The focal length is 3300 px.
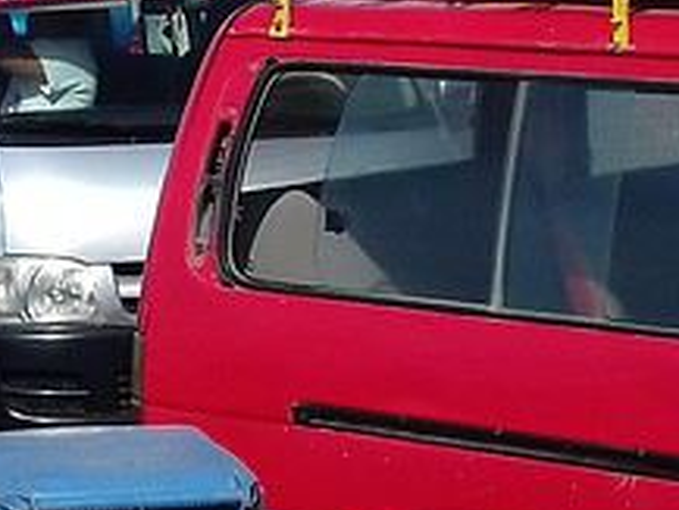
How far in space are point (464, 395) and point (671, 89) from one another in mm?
852

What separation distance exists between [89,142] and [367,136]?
2978 mm

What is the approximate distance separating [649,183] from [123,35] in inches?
165

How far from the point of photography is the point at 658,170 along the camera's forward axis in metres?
7.59

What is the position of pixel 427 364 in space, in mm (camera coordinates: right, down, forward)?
(205, 257, 7784)

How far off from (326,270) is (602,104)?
0.85 metres

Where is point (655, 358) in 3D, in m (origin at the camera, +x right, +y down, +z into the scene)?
(0.70, 0.23, 7.42)

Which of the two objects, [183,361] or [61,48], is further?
[61,48]

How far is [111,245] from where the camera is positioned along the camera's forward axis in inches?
418

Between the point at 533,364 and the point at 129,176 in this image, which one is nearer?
the point at 533,364

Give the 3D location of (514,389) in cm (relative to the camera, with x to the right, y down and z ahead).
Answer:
(40, 31, 762)

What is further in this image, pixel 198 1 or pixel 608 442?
pixel 198 1

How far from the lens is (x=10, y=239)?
10550 mm

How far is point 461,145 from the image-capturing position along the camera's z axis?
7917 millimetres

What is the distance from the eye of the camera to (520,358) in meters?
7.63

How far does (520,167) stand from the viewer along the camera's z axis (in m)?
7.80

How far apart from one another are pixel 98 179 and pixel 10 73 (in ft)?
2.19

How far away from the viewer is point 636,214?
757 cm

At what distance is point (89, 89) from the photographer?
1129 cm

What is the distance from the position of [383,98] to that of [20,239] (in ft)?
9.03

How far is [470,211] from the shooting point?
7.85 meters
